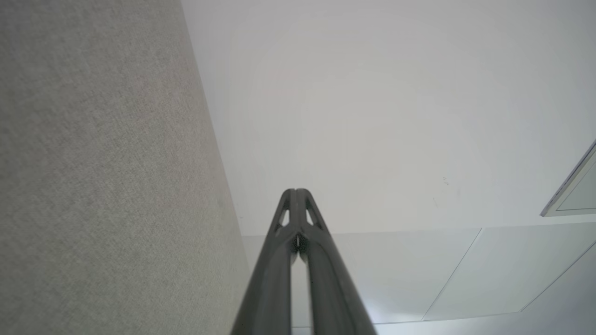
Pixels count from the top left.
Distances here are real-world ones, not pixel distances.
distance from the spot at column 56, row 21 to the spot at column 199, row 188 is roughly twenty-three centimetres
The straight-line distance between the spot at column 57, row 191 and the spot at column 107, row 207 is four centimetres.
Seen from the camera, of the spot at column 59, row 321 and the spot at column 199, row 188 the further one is the spot at column 199, row 188.
